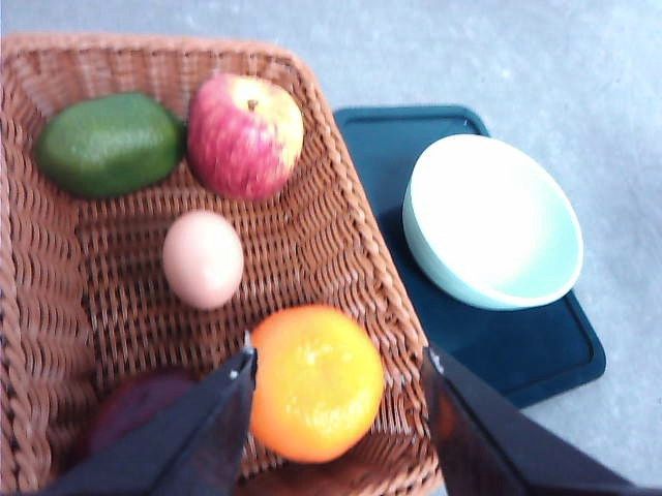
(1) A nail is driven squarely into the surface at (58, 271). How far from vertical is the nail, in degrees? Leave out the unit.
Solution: 66
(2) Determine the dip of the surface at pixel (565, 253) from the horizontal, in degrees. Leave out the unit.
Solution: 68
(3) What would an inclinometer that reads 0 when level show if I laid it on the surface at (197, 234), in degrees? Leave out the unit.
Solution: 10
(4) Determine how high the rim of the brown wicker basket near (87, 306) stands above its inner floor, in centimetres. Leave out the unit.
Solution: 5.5
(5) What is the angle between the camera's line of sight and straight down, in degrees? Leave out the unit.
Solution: 33
